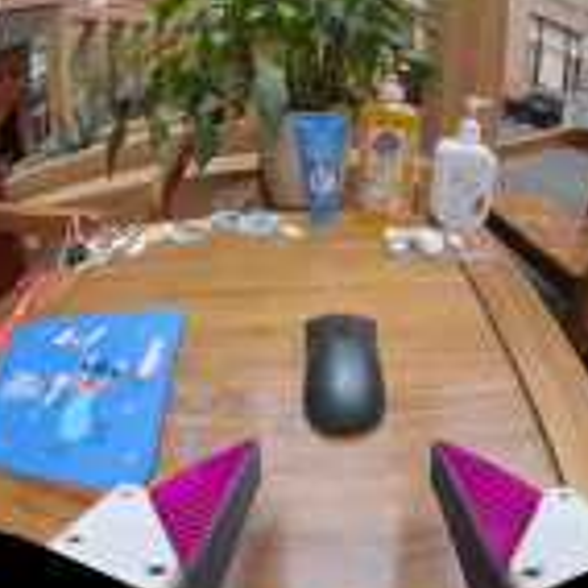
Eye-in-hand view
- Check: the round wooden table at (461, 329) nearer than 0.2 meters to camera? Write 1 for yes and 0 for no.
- 0
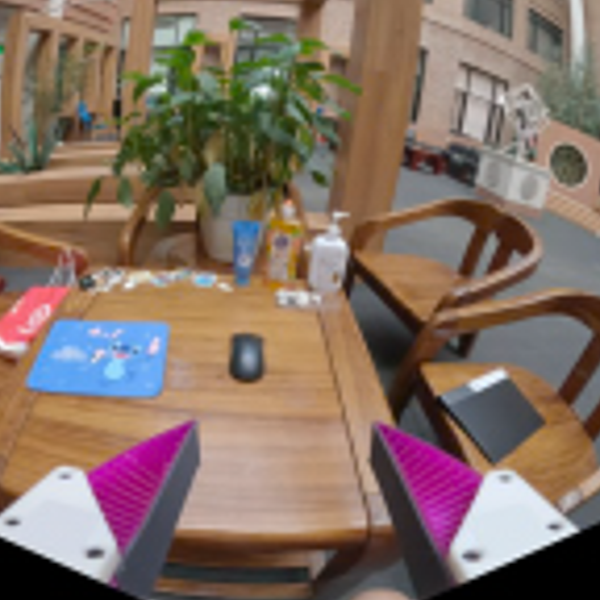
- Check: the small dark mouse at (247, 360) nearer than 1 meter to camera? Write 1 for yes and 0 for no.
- 1
